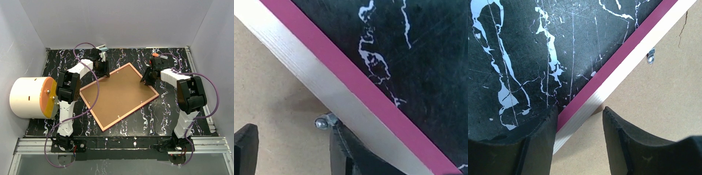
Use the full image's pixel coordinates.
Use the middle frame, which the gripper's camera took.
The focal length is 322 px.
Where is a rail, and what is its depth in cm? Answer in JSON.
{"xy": [290, 38], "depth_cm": 14.1}
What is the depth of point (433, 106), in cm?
13.9
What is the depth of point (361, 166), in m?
0.091
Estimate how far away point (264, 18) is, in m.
0.141
